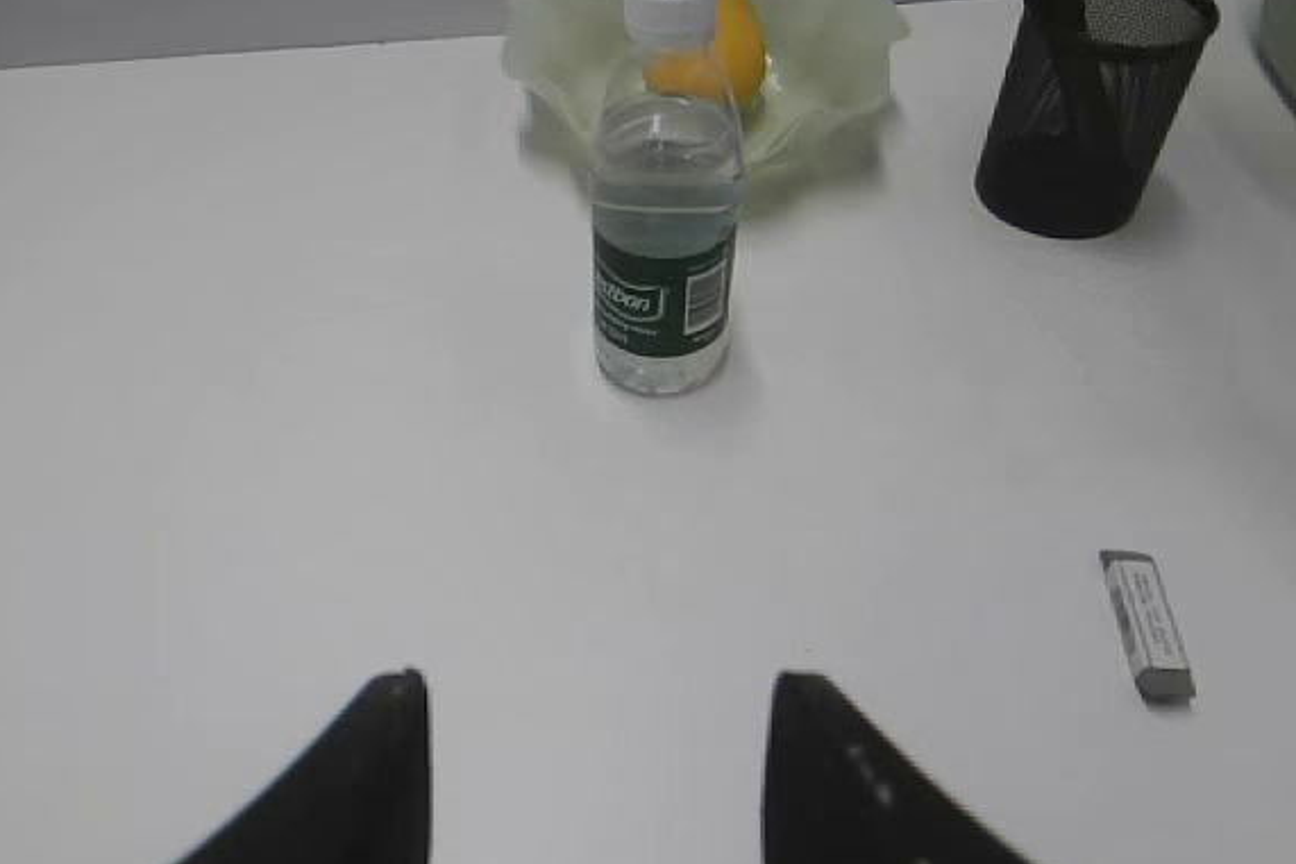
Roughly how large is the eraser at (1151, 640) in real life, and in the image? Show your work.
Real span ≈ 5.7 cm
Edges: (1122, 552), (1171, 701)
Span in pixels = √((1171 − 1122)² + (701 − 552)²) = 157 px
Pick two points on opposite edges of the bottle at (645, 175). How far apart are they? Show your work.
Real span ≈ 5.6 cm
Edges: (591, 175), (741, 175)
Span in pixels = 741 − 591 = 150 px
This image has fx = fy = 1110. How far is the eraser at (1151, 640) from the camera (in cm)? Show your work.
Distance = focal length × real span / span in pixels = 1110 × 5.7 / 157 = 40.3 cm
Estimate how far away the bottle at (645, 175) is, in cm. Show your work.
Distance = focal length × real span / span in pixels = 1110 × 5.6 / 150 = 41.4 cm
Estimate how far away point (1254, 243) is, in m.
0.543
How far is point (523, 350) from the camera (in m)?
0.504
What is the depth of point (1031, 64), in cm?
50.7
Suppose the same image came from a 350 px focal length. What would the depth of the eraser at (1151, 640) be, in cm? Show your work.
Distance = focal length × real span / span in pixels = 350 × 5.7 / 157 = 12.7 cm
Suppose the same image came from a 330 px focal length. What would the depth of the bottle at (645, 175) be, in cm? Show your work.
Distance = focal length × real span / span in pixels = 330 × 5.6 / 150 = 12.3 cm
